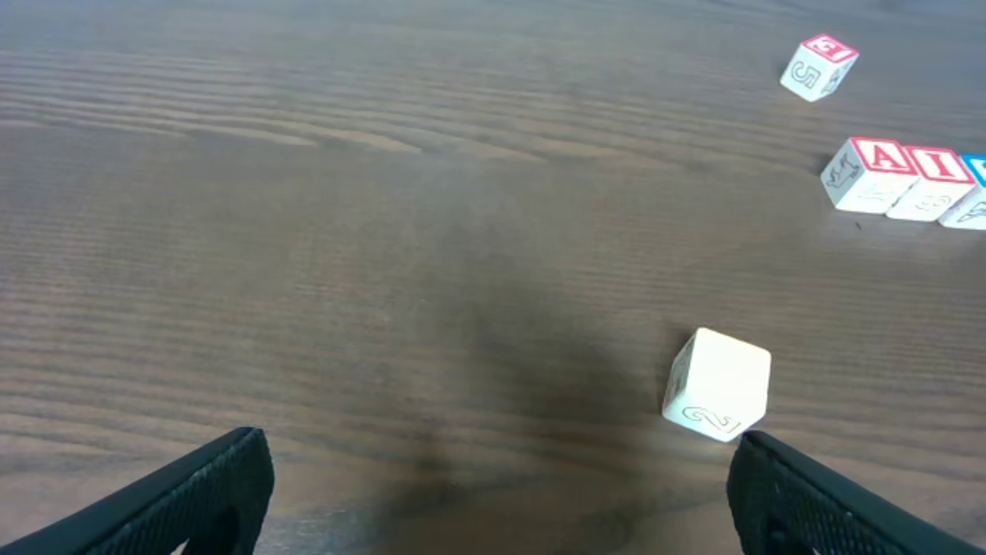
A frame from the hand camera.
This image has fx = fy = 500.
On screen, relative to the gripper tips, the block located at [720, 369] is higher.
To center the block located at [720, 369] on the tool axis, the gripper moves 3.4 in to the right and 1.7 in down.
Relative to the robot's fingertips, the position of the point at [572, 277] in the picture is higher.
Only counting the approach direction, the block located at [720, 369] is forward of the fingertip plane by 3.3 in.
